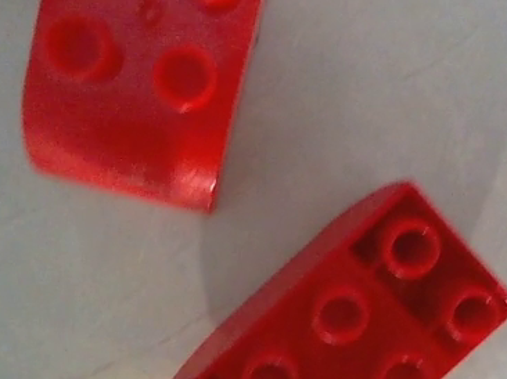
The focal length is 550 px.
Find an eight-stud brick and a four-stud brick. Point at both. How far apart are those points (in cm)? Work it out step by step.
Eight-stud brick: at (337, 353), depth ≈ 9.3 cm
Four-stud brick: at (150, 47), depth ≈ 8.1 cm
Difference in the image plane ≈ 5.6 cm
Depth difference = 9.3 - 8.1 = 1.2 cm
Total distance = √(difference in the image plane² + depth difference²) = √(5.6² + 1.2²) = 5.7 cm
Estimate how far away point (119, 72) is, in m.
0.081
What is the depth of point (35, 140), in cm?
8.5
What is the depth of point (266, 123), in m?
0.106
